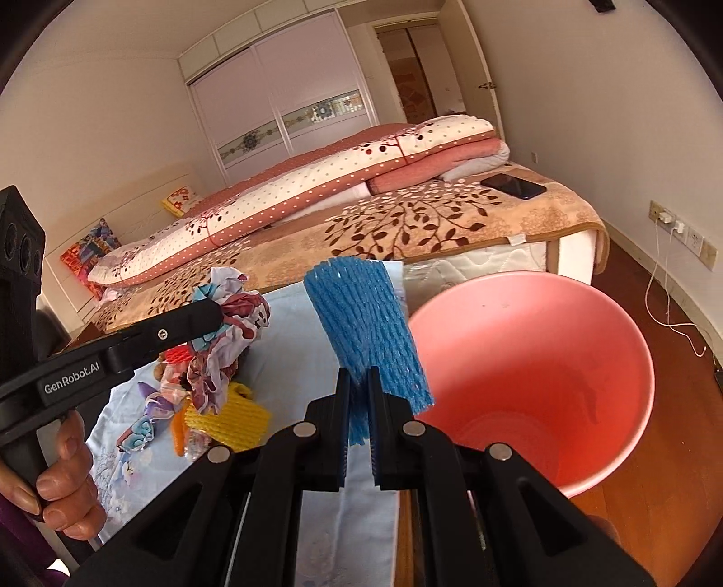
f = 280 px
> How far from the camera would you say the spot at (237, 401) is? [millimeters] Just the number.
242
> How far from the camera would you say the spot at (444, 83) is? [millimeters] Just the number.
2458
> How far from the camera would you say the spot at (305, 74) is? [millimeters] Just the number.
1878
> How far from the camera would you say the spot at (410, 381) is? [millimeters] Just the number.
127
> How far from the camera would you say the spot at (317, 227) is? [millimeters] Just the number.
607
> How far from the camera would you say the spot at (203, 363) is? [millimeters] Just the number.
138
